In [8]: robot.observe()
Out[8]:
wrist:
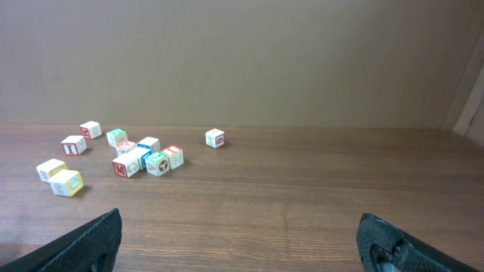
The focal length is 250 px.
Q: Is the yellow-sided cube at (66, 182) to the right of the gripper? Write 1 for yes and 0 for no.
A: 0
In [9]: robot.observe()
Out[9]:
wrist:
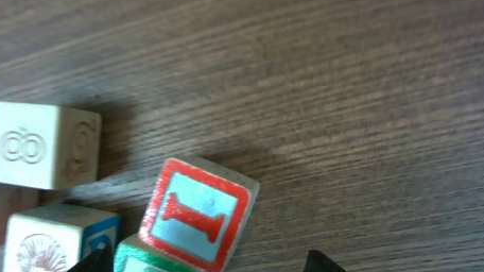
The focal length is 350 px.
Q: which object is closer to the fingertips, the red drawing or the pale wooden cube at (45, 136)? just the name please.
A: The red drawing.
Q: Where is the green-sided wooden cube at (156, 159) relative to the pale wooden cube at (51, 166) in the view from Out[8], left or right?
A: Right.
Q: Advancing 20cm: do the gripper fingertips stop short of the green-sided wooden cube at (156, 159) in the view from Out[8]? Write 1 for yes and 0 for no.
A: 1
